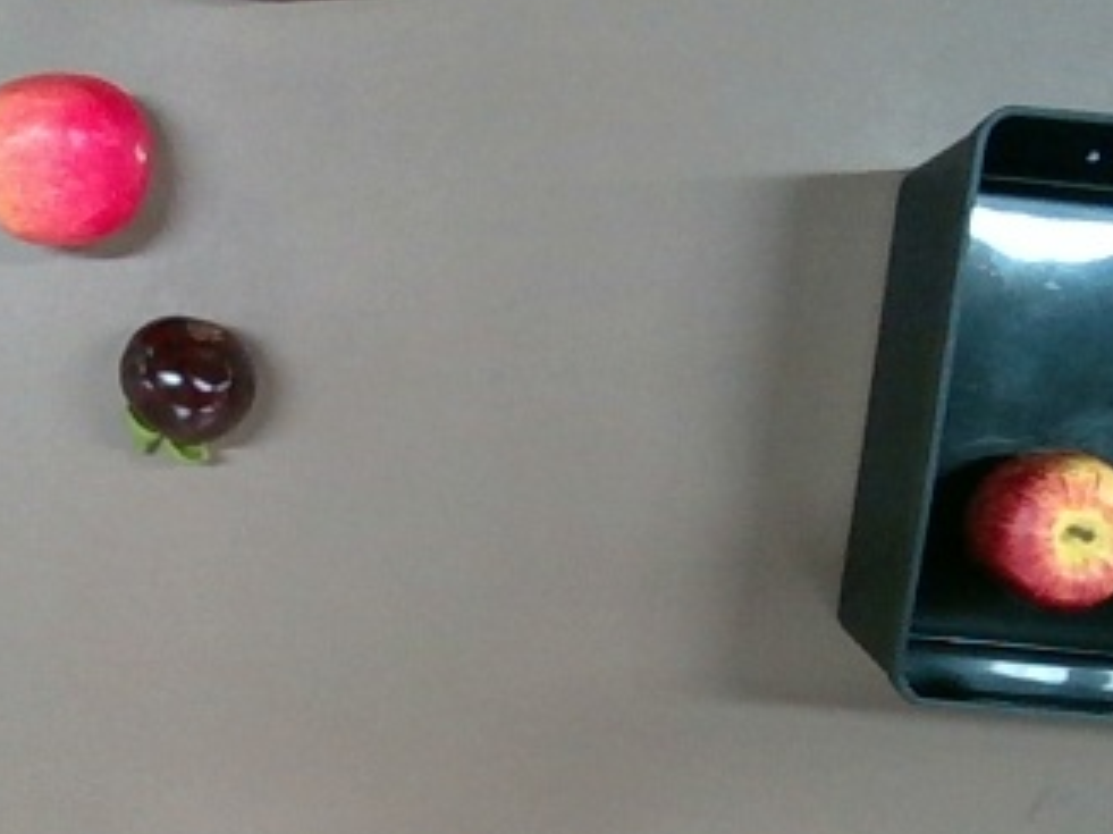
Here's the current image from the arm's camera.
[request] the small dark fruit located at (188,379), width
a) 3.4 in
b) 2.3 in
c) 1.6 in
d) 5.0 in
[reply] b)
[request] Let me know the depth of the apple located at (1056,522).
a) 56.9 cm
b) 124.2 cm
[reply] a)
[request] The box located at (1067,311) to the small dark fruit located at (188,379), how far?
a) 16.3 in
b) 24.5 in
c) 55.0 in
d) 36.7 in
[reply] a)
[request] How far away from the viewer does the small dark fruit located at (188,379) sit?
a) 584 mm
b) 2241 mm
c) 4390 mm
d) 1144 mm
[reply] a)
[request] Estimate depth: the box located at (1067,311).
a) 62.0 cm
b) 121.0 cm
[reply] a)
